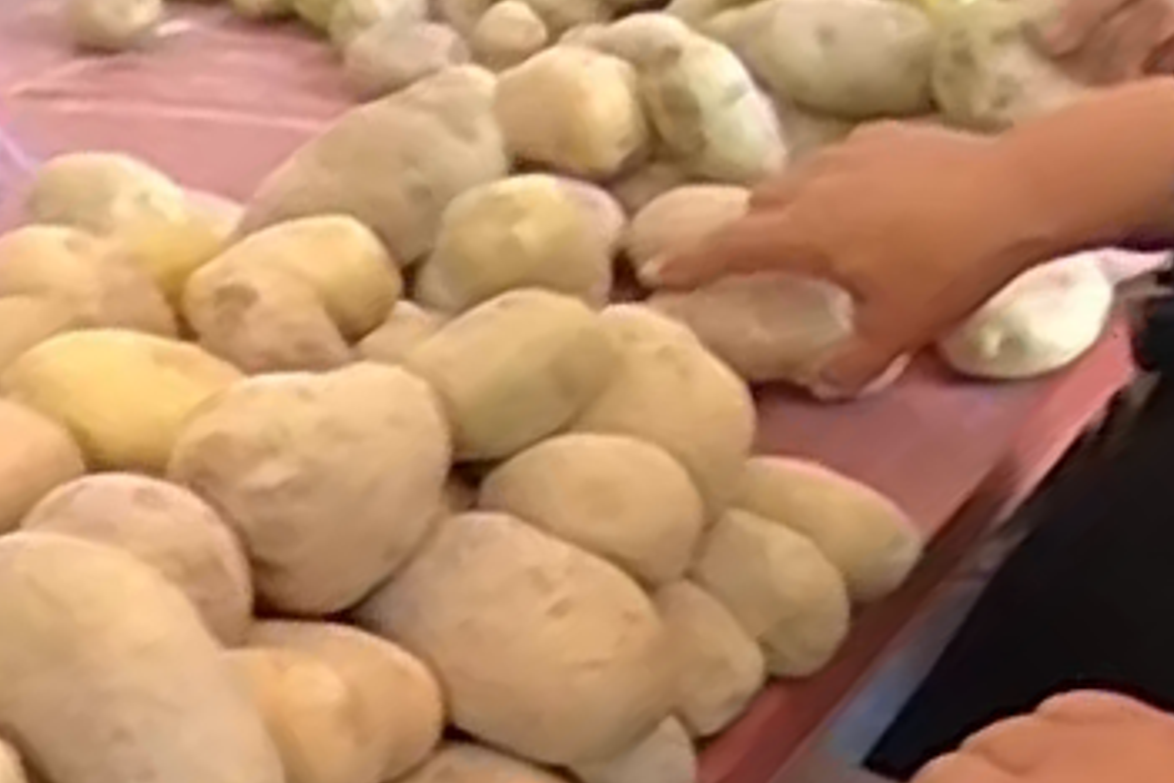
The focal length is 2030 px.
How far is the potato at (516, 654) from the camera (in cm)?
56.7
